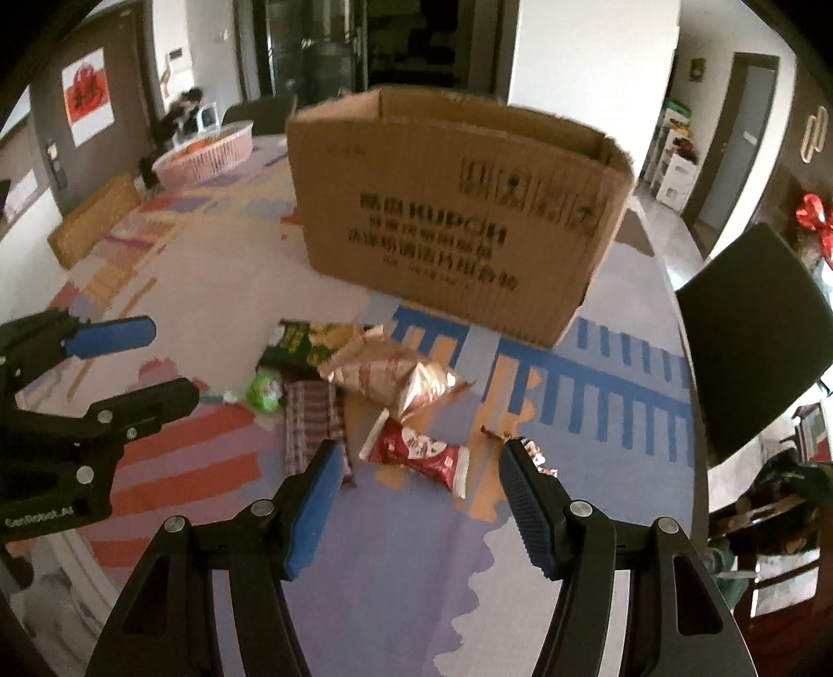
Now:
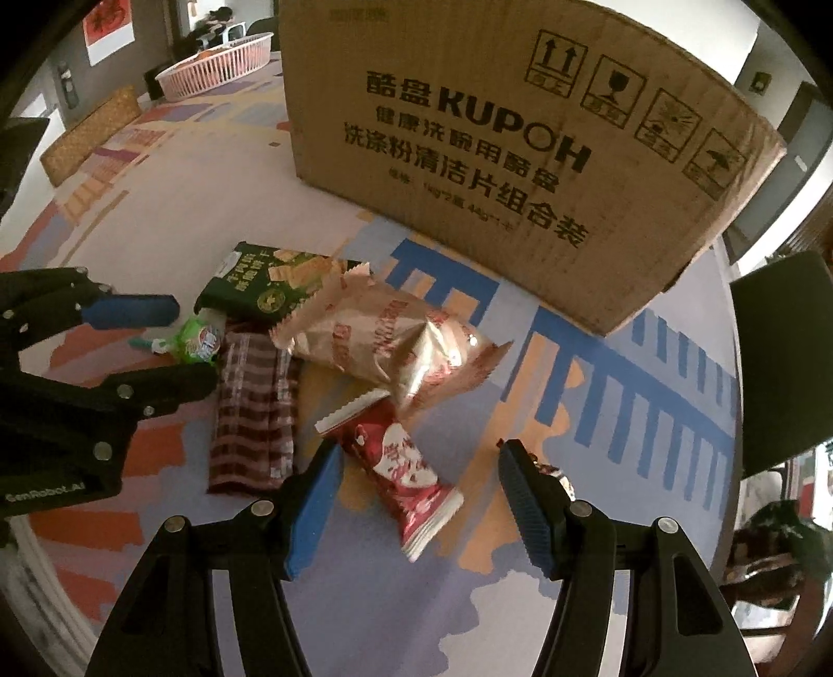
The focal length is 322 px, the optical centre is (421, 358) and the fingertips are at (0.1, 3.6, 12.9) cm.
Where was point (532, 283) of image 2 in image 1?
[492, 322]
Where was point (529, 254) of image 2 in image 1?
[485, 302]
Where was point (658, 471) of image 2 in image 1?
[616, 436]
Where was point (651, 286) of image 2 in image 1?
[569, 305]
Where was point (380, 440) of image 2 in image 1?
[402, 441]
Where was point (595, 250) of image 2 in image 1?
[526, 291]
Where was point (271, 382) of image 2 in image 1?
[325, 410]
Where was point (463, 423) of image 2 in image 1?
[457, 420]
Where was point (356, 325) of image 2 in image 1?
[374, 365]
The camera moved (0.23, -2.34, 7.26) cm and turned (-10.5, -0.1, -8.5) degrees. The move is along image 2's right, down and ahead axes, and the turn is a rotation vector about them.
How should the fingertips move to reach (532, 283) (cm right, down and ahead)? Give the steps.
In image 1: (492, 322)
Lens distortion: too large to triangulate
Depth by eye ~ 16.5 cm
Right of the camera ~ 6.1 cm
Down from the camera ~ -4.1 cm
Offset = (right, down, depth) - fingertips = (6.1, -4.1, 16.5) - (0.1, 3.6, 12.9) = (6.0, -7.7, 3.6) cm
Would closing now pinch that exact spot? no
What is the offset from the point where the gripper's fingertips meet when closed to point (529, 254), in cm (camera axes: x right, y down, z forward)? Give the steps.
In image 1: (485, 302)
Lens distortion: too large to triangulate
Depth by eye ~ 14.9 cm
Right of the camera ~ 5.4 cm
Down from the camera ~ -5.2 cm
Offset = (right, down, depth) - fingertips = (5.4, -5.2, 14.9) - (0.1, 3.6, 12.9) = (5.3, -8.8, 2.0) cm
Would closing now pinch that exact spot? no
